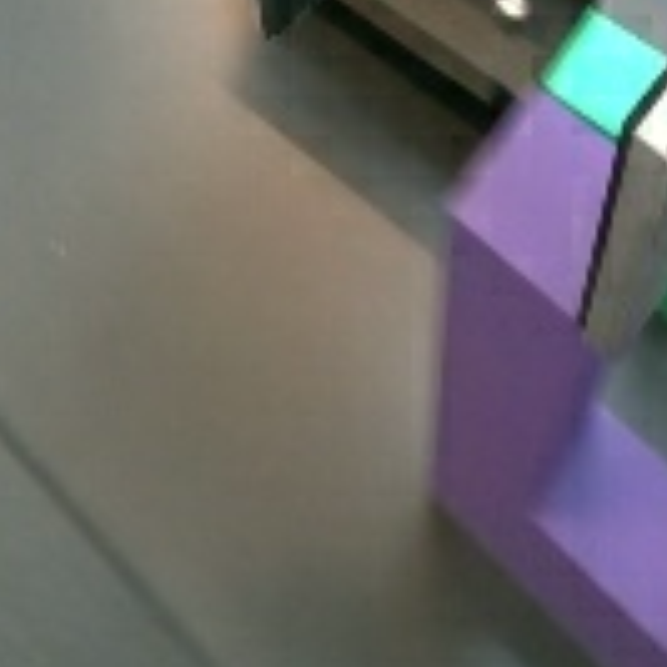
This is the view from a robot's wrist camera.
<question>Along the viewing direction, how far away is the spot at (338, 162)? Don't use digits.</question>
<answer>Twenty-eight centimetres.</answer>
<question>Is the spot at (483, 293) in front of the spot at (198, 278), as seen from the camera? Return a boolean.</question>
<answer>True</answer>
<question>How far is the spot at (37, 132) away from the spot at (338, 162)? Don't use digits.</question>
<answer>Eleven centimetres.</answer>
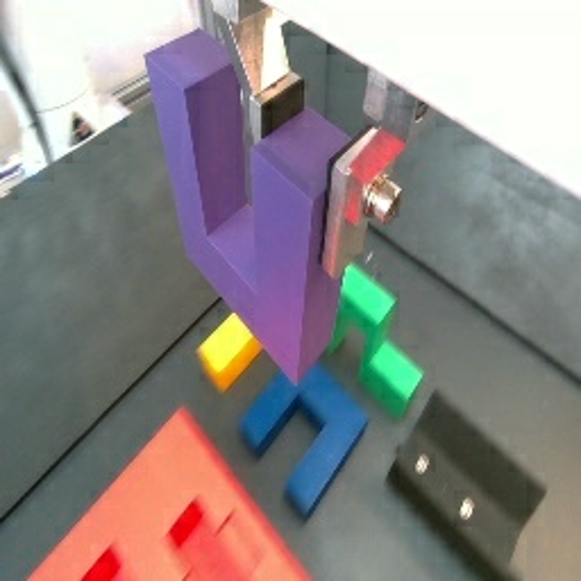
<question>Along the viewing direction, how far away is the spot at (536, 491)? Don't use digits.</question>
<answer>Thirty-four centimetres.</answer>
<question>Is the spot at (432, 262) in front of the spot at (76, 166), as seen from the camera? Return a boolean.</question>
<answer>False</answer>
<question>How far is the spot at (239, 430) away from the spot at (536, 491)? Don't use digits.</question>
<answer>Thirty centimetres.</answer>
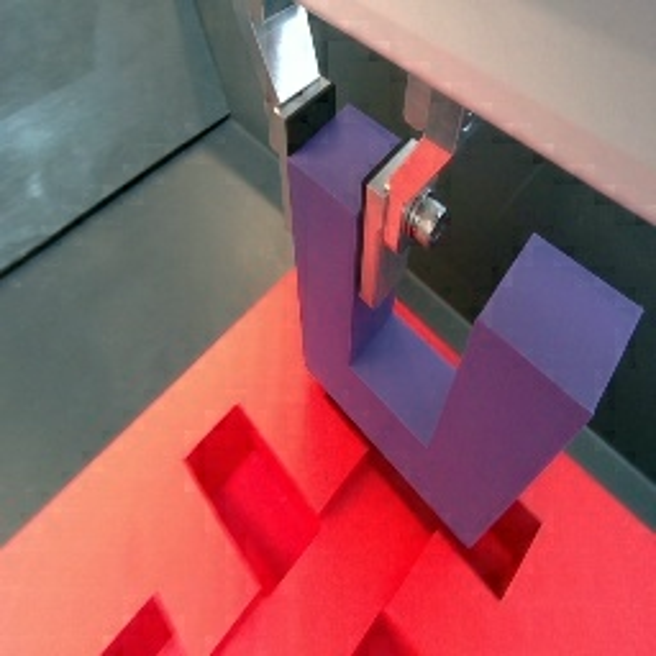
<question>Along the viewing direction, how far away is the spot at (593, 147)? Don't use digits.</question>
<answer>Six centimetres.</answer>
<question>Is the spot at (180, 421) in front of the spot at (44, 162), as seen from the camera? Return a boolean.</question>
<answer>True</answer>
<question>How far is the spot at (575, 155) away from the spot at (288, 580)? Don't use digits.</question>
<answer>Seventeen centimetres.</answer>
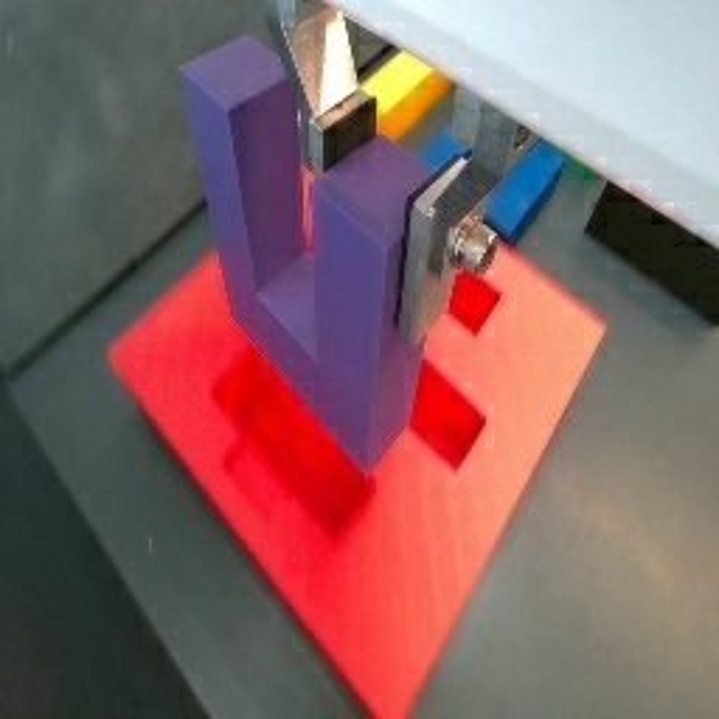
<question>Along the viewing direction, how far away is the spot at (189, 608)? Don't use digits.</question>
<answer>Twenty-six centimetres.</answer>
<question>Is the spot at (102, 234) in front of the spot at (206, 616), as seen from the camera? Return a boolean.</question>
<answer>False</answer>
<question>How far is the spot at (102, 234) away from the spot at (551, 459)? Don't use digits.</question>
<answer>Thirty-seven centimetres.</answer>
